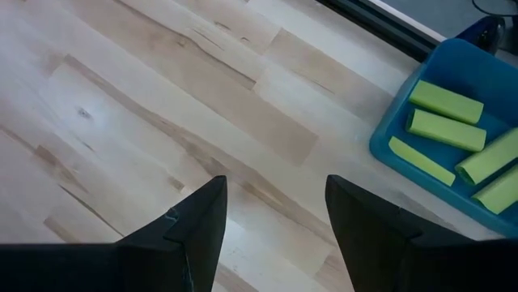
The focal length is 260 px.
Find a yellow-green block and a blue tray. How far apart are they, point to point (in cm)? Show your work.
Yellow-green block: pixel (435, 98), depth ≈ 28.3 cm
Blue tray: pixel (459, 67), depth ≈ 25.9 cm
Offset in the image plane ≈ 2.7 cm
Depth offset = 28.3 − 25.9 = 2.4 cm
Distance = √(offset in the image plane² + depth offset²) = √(2.7² + 2.4²) = 3.6 cm
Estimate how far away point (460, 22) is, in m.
0.315
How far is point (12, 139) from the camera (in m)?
0.318
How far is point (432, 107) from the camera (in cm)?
28.5
